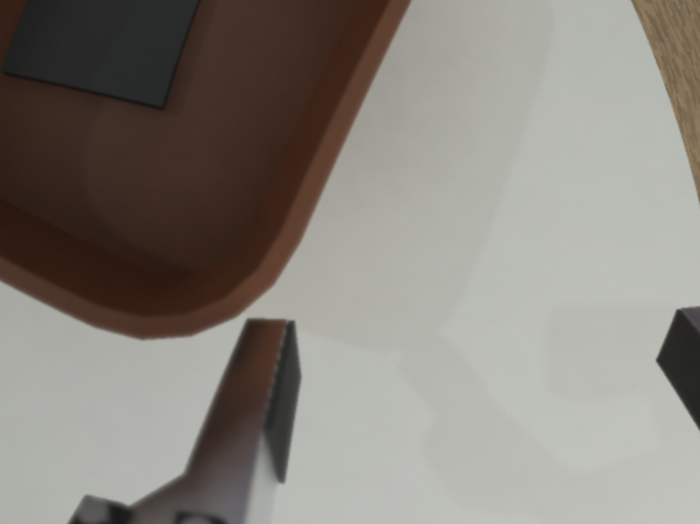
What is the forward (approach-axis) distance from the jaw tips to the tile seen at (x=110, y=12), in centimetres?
Only counting the approach direction, the tile seen at (x=110, y=12) is forward of the fingertip plane by 6.2cm.
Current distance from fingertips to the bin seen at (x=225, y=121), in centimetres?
From the fingertips, the distance to the bin seen at (x=225, y=121) comes to 10.2cm.
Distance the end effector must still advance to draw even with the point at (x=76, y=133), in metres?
The point at (x=76, y=133) lies ahead of the gripper tips, along the gripper axis, by 0.048m.
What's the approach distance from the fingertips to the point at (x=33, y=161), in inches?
To be level with the point at (x=33, y=161), the gripper must still advance 1.6in.
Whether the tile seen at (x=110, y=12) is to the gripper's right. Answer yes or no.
no
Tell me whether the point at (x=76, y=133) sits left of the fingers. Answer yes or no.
yes
